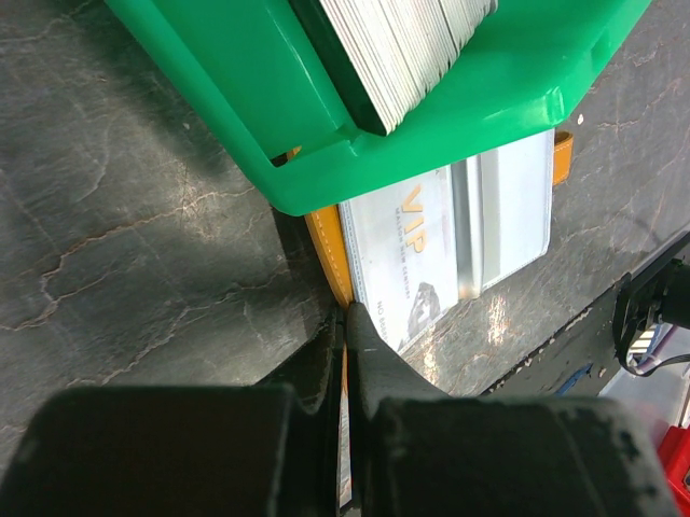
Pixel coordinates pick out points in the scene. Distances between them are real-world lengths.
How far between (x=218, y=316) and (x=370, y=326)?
0.05 meters

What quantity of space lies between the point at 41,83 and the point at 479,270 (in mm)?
169

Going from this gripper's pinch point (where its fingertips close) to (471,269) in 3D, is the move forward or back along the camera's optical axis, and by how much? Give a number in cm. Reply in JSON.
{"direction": "forward", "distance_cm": 4.2}

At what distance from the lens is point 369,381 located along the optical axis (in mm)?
81

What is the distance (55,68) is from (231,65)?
47 mm

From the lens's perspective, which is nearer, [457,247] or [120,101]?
[120,101]

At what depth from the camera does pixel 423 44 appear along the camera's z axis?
0.275 feet

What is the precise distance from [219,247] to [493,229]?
12.2 cm

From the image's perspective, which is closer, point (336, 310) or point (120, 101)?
point (120, 101)

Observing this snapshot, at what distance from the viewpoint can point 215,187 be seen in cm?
12.2

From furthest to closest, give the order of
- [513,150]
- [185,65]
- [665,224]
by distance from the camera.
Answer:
[665,224] > [513,150] > [185,65]

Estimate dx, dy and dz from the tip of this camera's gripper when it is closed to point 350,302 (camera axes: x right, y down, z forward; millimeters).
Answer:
(2, -5, 2)

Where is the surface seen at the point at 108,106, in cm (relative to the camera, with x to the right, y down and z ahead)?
(-5.8, -3.7, 10.0)

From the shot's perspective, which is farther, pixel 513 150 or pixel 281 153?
pixel 513 150

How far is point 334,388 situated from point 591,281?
31.7 centimetres

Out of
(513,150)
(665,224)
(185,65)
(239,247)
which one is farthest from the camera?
(665,224)

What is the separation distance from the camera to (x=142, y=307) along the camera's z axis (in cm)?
11.8

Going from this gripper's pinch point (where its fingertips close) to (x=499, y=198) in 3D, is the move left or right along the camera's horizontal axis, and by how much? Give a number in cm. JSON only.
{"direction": "right", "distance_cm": 6.7}

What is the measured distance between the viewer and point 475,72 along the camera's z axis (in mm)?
85

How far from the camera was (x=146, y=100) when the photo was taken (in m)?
0.10

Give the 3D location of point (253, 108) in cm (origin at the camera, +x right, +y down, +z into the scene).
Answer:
(-1.9, -2.9, 8.1)

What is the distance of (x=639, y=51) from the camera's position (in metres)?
0.28

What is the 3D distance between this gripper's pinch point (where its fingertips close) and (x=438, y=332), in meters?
0.08

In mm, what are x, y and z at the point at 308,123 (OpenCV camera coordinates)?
(-8, -27, 82)

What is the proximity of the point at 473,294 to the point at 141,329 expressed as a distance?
143 mm

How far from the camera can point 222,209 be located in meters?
0.12

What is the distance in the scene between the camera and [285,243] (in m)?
0.14
